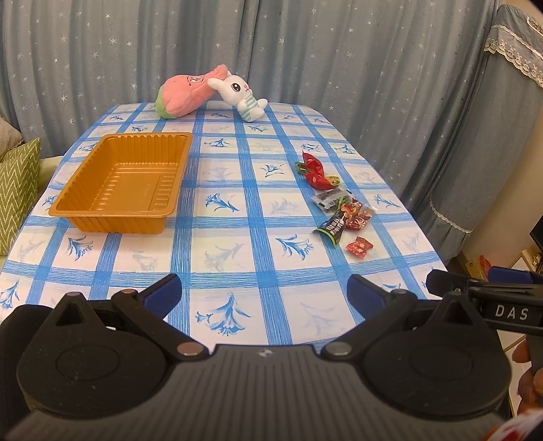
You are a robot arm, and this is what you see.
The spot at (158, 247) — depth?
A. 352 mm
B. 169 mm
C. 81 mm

A. 352 mm

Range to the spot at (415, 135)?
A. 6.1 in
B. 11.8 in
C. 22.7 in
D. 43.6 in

D. 43.6 in

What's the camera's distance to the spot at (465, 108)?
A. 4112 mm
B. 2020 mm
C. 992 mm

C. 992 mm

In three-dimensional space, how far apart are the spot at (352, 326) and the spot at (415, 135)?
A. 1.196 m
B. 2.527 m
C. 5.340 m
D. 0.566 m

A. 1.196 m

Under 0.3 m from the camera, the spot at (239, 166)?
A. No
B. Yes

A. No

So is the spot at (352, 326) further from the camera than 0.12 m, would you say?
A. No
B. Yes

B. Yes

